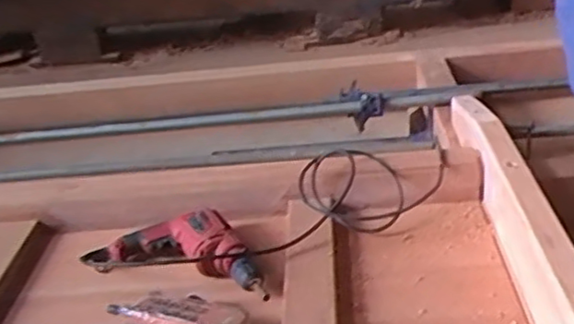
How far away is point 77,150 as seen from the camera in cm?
147.2

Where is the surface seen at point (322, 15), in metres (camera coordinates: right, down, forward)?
(0.131, -0.531, 2.438)

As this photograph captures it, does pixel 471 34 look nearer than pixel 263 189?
No

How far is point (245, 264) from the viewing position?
97.2cm

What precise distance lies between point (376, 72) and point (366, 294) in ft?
3.16

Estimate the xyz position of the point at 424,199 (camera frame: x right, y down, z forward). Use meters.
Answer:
(0.222, 0.061, 1.080)

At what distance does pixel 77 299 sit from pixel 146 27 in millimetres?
1338

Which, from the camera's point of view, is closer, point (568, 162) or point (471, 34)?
point (568, 162)

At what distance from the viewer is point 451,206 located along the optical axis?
1.15 metres

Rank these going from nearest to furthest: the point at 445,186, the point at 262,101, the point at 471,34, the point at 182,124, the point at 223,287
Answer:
1. the point at 223,287
2. the point at 445,186
3. the point at 182,124
4. the point at 262,101
5. the point at 471,34

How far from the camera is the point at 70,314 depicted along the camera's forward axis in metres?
0.98

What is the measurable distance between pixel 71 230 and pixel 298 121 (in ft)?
2.30

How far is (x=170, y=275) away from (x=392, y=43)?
1.67m

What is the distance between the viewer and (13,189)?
1092mm

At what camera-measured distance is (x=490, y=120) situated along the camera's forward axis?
119.0cm

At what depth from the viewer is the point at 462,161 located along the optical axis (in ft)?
3.80

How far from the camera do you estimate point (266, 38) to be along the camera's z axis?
2.42 m

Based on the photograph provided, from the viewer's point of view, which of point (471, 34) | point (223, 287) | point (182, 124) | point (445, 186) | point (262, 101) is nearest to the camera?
point (223, 287)

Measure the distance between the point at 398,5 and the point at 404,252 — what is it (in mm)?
1607

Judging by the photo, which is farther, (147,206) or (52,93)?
(52,93)

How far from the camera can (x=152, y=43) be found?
232.6 centimetres

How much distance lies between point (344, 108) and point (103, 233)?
65.4 centimetres

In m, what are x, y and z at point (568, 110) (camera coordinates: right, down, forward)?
(0.676, -0.124, 1.593)
